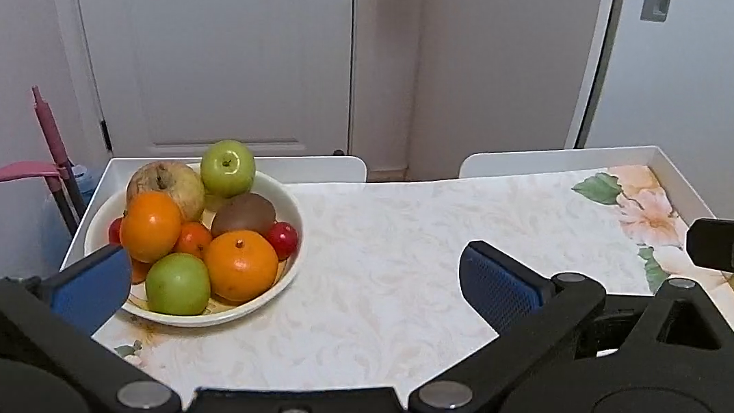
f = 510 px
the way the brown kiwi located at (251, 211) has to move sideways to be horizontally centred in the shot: right.
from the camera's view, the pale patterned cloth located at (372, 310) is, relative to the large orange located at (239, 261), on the right.
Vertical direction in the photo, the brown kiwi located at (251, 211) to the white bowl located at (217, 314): down.
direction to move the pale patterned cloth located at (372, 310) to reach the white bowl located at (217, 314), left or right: left
